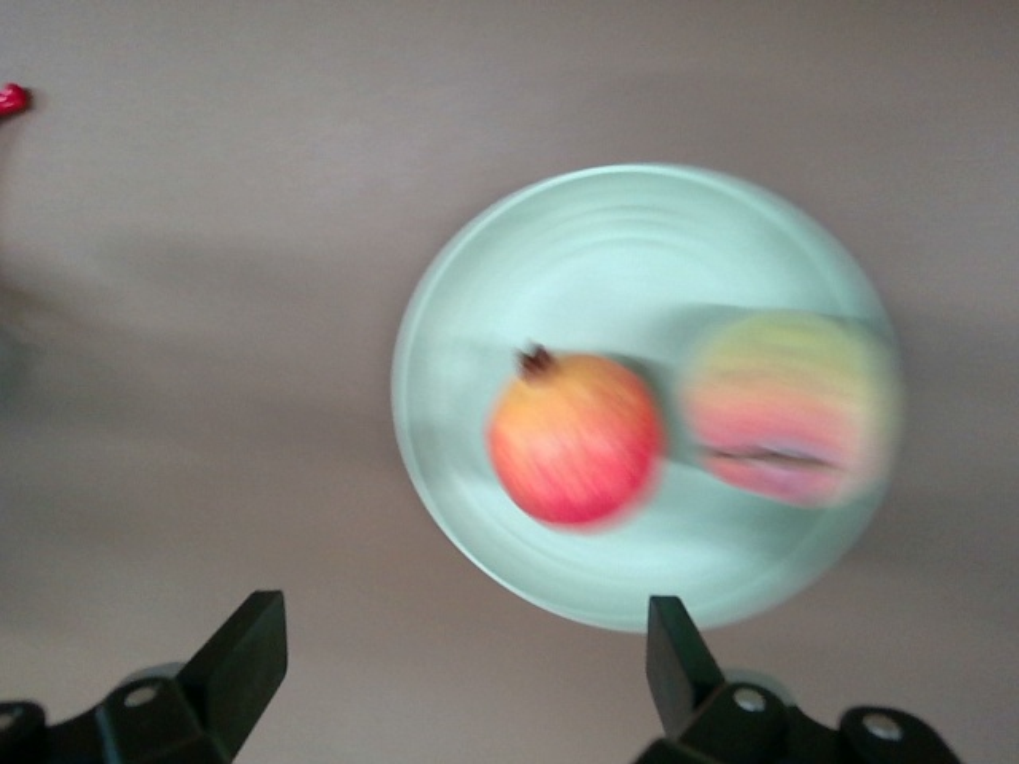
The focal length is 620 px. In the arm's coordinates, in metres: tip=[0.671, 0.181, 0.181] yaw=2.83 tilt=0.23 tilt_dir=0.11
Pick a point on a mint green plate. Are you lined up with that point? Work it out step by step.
Mint green plate: at (613, 261)
Where the gripper would land: (523, 502)
Offset right in the image ≈ 0.028 m
Offset up in the image ≈ 0.089 m
Image right, in the arm's axes = (cos(yaw), sin(yaw)) = (cos(2.83), sin(2.83)) = (-0.952, 0.307)
Image up, in the arm's axes = (-sin(yaw), cos(yaw)) = (-0.307, -0.952)
Move = offset right · image right + offset up · image up = 0.028 · (-0.952, 0.307) + 0.089 · (-0.307, -0.952) = (-0.054, -0.076) m
New position = tip + move = (0.671, 0.181) + (-0.054, -0.076) = (0.617, 0.105) m
Distance to move = √((-0.054)² + (-0.076)²) = 0.093 m
Lined up (within 0.02 m)? 0.093 ≥ 0.02, so no
